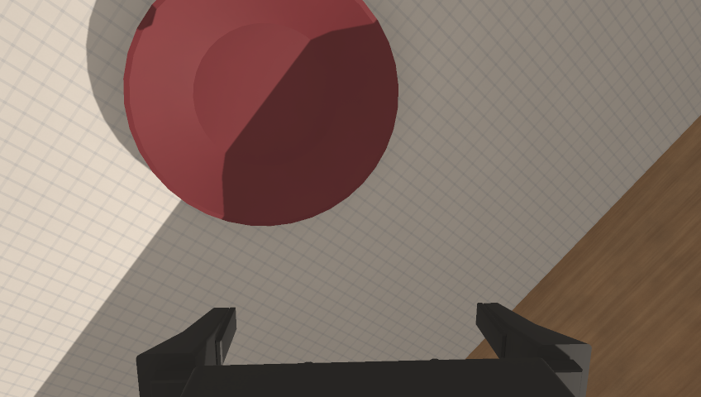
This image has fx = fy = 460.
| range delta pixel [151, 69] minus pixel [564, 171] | -13 centimeters |
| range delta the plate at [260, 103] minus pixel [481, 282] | -12 centimeters |
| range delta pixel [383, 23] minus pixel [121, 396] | -7 centimeters |
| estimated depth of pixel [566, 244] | 42 centimeters |
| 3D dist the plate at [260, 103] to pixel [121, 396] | 26 centimeters |
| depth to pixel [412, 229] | 37 centimeters |
